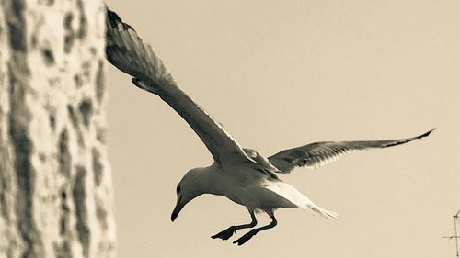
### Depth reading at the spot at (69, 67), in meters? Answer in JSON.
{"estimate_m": 1.77}

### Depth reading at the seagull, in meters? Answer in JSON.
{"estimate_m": 4.14}

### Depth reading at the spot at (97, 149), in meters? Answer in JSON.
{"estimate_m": 1.78}

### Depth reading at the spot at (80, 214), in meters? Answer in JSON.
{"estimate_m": 1.77}

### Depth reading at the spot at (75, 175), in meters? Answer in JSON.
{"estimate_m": 1.77}

